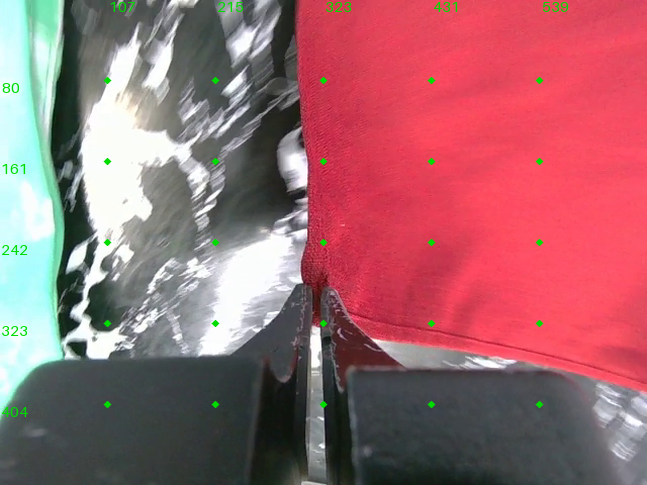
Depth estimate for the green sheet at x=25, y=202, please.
16.7 centimeters.
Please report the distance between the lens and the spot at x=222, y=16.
19.7 centimeters.
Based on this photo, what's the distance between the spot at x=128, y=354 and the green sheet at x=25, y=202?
10.3 centimeters.
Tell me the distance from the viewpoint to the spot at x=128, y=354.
22.8 centimeters.
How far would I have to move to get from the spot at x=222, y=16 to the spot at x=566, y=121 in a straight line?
17.5 centimeters.
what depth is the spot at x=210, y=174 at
21.5 centimeters.
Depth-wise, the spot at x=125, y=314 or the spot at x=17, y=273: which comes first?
The spot at x=17, y=273.
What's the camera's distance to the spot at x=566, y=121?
18.4 centimeters.
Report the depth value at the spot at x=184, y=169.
21.0 centimeters.
